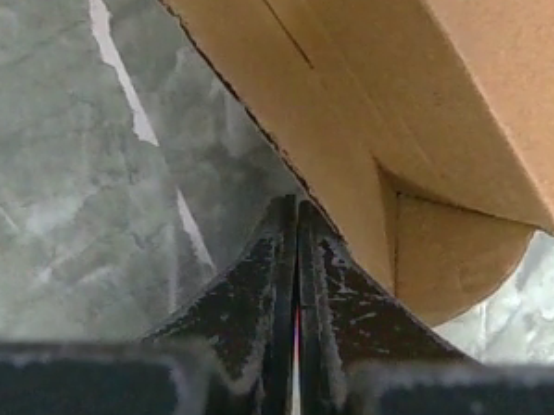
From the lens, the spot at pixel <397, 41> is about 11.4 cm away.
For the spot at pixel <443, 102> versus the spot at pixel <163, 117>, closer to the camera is the spot at pixel <443, 102>.
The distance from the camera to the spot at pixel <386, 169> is 15.1 cm.
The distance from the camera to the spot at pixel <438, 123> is 12.3 cm.
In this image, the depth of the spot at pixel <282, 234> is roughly 12.2 cm.
